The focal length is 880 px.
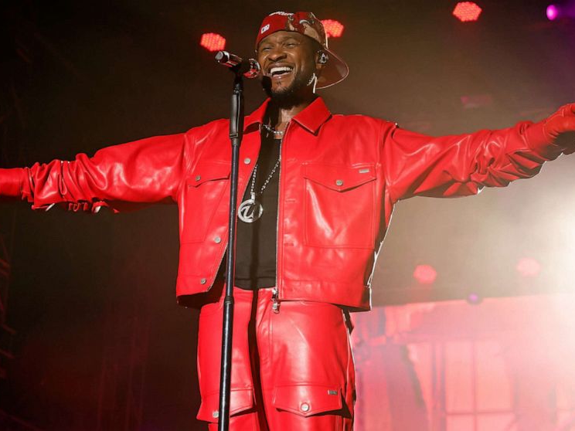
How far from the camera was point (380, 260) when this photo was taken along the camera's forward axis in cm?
902

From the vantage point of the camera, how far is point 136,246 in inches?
347

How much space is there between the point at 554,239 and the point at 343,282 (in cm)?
581

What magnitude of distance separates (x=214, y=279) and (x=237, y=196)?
1.07 feet

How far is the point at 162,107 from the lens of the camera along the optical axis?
27.6 feet

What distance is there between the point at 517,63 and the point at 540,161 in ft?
16.4

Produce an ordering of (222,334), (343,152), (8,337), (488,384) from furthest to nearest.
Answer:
(488,384) → (8,337) → (343,152) → (222,334)

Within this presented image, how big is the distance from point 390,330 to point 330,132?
5.52 m

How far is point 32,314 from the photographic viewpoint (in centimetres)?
762

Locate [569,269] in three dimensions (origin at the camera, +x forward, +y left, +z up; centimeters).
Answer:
(840, -269, -51)

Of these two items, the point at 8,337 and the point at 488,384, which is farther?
the point at 488,384

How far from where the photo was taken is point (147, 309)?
28.7 ft

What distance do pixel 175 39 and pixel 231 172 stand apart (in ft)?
16.8

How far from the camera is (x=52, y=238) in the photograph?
793 cm

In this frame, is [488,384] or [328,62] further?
[488,384]

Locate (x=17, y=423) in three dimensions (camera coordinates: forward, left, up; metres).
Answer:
(7.31, 2.26, -1.75)

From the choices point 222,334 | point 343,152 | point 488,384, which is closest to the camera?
point 222,334

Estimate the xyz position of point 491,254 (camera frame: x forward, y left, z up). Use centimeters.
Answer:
(870, -202, -39)

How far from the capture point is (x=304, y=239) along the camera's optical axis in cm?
320

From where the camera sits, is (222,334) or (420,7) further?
(420,7)

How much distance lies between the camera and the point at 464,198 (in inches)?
345

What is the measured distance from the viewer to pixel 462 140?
328 centimetres

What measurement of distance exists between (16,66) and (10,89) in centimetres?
21
